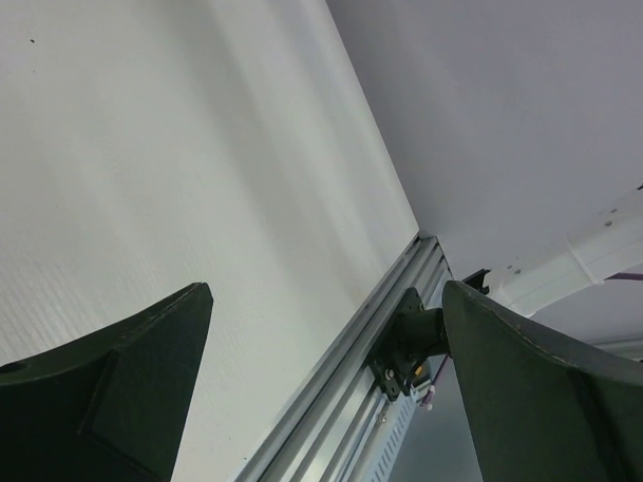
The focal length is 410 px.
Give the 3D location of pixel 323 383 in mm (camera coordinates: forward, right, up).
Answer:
(430, 2, -149)

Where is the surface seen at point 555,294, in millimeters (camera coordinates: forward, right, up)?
(449, 257, -59)

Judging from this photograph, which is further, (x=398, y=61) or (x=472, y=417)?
(x=398, y=61)

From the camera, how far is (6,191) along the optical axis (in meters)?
0.235

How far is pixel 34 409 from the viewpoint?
0.200 ft

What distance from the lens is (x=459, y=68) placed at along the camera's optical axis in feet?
2.328

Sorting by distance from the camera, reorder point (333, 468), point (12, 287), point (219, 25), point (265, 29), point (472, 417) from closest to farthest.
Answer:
point (472, 417)
point (12, 287)
point (333, 468)
point (219, 25)
point (265, 29)

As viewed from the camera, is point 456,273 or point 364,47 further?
point 456,273

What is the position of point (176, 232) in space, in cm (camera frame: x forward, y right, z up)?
(32.5, -11.4, 0.7)

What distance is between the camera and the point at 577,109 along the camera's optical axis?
654 mm

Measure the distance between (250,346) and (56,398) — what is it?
0.300 metres

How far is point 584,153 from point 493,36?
244 millimetres

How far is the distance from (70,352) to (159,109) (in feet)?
0.995

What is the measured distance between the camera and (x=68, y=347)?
0.088m

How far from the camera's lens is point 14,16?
0.868 feet

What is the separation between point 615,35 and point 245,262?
639 mm

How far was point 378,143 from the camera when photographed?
0.728 m

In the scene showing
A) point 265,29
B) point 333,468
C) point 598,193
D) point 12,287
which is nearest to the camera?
point 12,287

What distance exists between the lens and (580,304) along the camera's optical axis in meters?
0.777

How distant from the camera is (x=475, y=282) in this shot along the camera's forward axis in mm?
523

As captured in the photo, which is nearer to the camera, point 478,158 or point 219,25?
point 219,25

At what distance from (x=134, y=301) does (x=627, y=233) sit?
0.443 m

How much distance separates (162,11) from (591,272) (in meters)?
0.496
